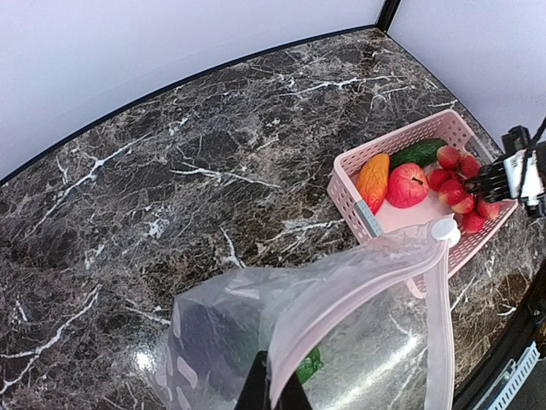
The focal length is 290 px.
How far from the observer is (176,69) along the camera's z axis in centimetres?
50.7

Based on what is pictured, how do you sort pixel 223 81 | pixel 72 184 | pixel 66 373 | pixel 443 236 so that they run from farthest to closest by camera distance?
pixel 223 81 > pixel 72 184 > pixel 66 373 > pixel 443 236

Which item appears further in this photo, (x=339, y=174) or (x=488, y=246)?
(x=488, y=246)

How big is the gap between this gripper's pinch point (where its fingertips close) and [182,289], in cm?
30.1

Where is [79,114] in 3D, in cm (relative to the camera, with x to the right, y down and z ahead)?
(-34.4, -16.8, 44.8)

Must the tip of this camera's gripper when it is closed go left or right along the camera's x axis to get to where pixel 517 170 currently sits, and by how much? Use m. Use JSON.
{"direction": "right", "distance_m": 0.227}

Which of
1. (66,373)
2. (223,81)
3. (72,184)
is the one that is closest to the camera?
(66,373)

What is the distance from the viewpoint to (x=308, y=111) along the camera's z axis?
1.650 ft

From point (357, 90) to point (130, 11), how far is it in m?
0.444

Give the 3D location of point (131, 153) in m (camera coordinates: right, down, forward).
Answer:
(-0.220, -0.087, 0.443)

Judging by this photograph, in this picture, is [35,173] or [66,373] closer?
[66,373]

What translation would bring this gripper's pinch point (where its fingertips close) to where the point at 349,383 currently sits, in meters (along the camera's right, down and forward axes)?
(0.112, 0.189, 0.248)

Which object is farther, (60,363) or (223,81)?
(223,81)

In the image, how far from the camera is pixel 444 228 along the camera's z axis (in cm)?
14.4

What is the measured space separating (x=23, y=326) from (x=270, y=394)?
1.530ft

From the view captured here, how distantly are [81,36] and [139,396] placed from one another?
52.6 cm

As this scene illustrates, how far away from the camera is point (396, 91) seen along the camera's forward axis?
55.1cm

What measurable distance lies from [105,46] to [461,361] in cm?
75.7

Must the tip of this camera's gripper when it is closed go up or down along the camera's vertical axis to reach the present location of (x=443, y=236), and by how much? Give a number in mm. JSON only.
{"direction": "up", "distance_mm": 38}

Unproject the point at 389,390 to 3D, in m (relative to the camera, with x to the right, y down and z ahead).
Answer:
(0.175, 0.260, 0.332)

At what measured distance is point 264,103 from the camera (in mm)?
502

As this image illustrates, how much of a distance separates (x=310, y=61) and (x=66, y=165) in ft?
1.697

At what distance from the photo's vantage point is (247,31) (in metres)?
0.523

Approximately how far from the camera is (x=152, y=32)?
1.349ft

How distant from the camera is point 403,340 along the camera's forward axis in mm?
364

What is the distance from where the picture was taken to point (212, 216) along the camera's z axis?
410mm

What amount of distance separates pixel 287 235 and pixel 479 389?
416 millimetres
